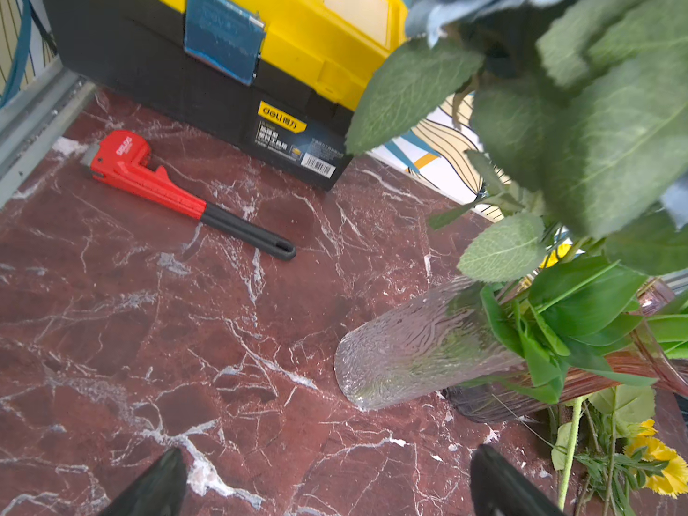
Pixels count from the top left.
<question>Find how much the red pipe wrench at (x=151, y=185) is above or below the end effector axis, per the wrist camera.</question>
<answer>up: 2.3 cm</answer>
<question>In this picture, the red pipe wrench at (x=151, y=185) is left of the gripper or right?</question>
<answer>left</answer>
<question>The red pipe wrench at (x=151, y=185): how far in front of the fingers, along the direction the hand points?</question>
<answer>26.8 cm</answer>
